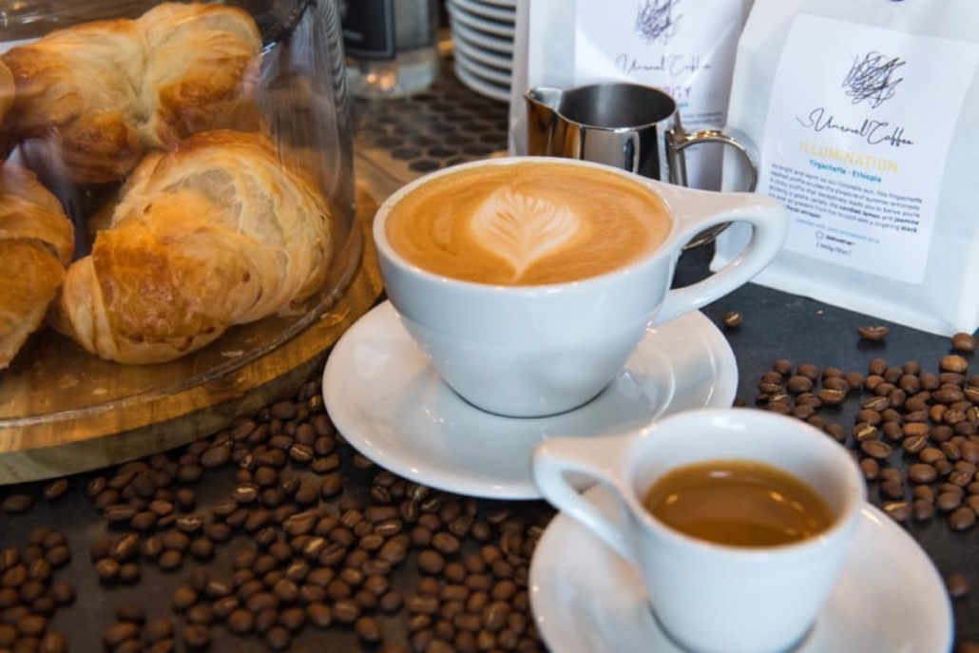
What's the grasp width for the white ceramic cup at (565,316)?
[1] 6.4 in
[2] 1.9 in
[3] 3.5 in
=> 3
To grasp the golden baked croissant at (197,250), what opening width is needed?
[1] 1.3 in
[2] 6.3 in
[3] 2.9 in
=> 3
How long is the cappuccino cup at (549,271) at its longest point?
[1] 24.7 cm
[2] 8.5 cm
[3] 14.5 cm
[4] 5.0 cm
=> 3
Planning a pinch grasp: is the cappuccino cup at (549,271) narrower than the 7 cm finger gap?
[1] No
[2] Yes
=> 1
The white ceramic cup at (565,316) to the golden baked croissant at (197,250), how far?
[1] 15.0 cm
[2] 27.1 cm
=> 1
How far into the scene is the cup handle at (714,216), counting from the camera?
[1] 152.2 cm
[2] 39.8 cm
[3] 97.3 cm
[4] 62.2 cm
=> 4
